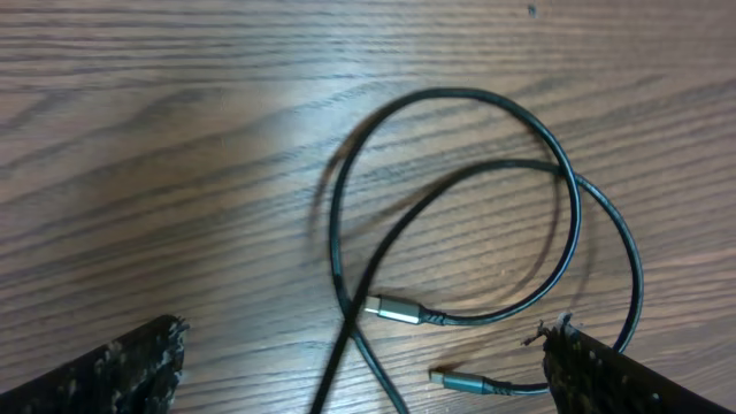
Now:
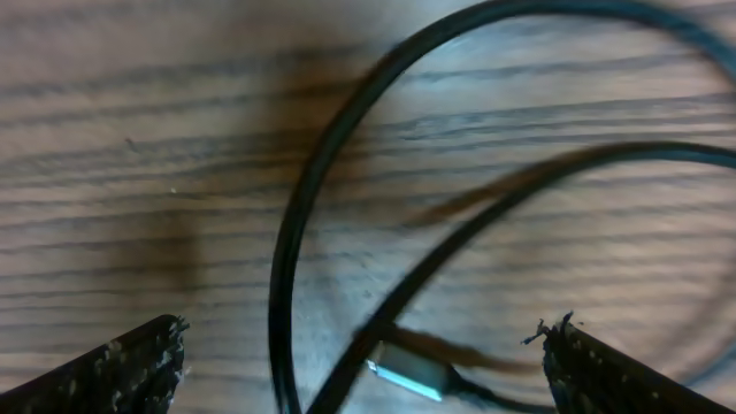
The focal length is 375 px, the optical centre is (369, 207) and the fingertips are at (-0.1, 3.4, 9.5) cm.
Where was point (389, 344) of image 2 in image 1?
[383, 299]
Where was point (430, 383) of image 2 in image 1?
[411, 314]
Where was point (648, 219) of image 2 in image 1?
[502, 200]
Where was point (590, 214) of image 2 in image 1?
[473, 203]
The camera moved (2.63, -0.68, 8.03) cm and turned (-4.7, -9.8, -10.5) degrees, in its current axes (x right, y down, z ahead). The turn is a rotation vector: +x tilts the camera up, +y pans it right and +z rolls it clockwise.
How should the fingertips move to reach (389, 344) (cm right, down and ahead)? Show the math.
In image 1: (383, 299)
Lens distortion: small
With the camera's turn undone = (383, 299) rotated by (4.7, 9.8, 10.5) degrees = (433, 275)
Disparity in y = 275 − 344 = -69 px
Pixels from centre = 275 − 207 = 68 px
Depth = (focal length × move down − pixels from centre × move ahead) / disparity = (375 × (-0.68) − 68 × 8.03) / (-69) = (-255 − 546.04) / (-69) = -801.04 / (-69) = 11.6 cm
Right of the camera = (x − centre x) × depth / focal length = (389 − 369) × 11.6 / 375 = 0.6 cm
Down from the camera = (y − centre y) × depth / focal length = (344 − 207) × 11.6 / 375 = 4.2 cm
Offset = (right, down, depth) − fingertips = (0.6, 4.2, 11.6) − (-0.1, 3.4, 9.5) = (0.7, 0.8, 2.1) cm
Between the fingers? maybe
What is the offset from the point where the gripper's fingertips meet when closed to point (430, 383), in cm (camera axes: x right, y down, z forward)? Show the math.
In image 1: (411, 314)
Lens distortion: small
With the camera's turn undone = (411, 314) rotated by (4.7, 9.8, 10.5) degrees = (458, 296)
Disparity in y = 296 − 383 = -87 px
Pixels from centre = 296 − 207 = 89 px
Depth = (focal length × move down − pixels from centre × move ahead) / disparity = (375 × (-0.68) − 89 × 8.03) / (-87) = (-255 − 714.67) / (-87) = -969.67 / (-87) = 11.1 cm
Right of the camera = (x − centre x) × depth / focal length = (430 − 369) × 11.1 / 375 = 1.8 cm
Down from the camera = (y − centre y) × depth / focal length = (383 − 207) × 11.1 / 375 = 5.2 cm
Offset = (right, down, depth) − fingertips = (1.8, 5.2, 11.1) − (-0.1, 3.4, 9.5) = (1.9, 1.8, 1.6) cm
Between the fingers? no
